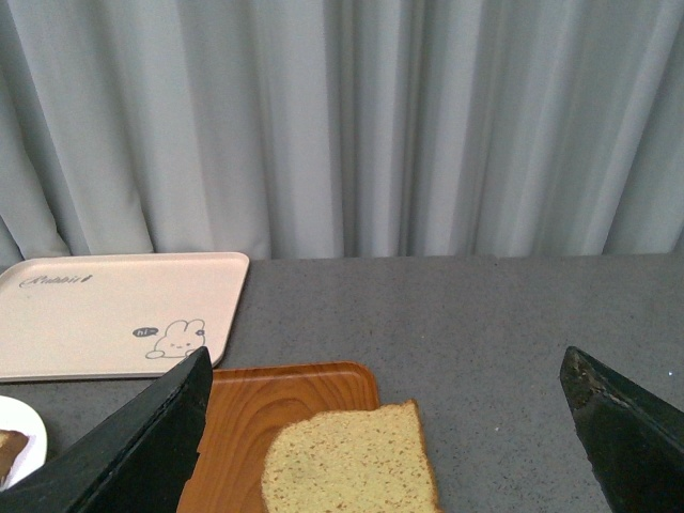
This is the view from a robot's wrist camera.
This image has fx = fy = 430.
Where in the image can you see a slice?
<352, 467>
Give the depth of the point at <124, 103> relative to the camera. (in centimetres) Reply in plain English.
59.5 cm.
